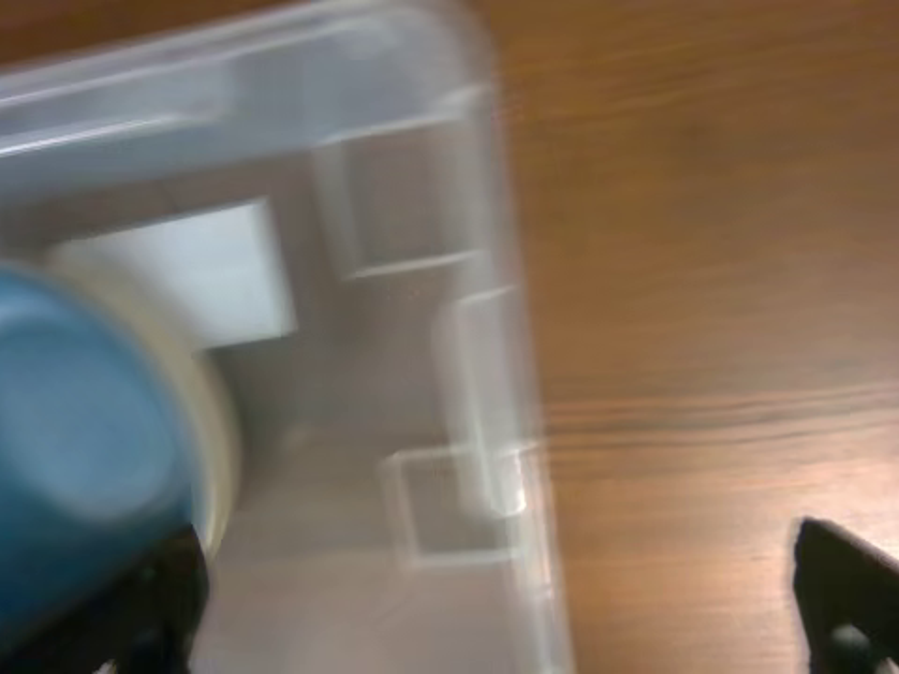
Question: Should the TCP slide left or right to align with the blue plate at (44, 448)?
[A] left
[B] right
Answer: [A] left

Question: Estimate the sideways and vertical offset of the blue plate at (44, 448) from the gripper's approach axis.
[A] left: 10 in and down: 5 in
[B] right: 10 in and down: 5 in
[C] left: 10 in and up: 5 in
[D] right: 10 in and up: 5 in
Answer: [A] left: 10 in and down: 5 in

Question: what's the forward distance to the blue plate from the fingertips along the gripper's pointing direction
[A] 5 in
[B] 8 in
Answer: [B] 8 in

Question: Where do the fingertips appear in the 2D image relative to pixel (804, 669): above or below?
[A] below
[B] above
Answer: [B] above

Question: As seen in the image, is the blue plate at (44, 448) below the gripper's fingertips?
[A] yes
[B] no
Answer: [B] no

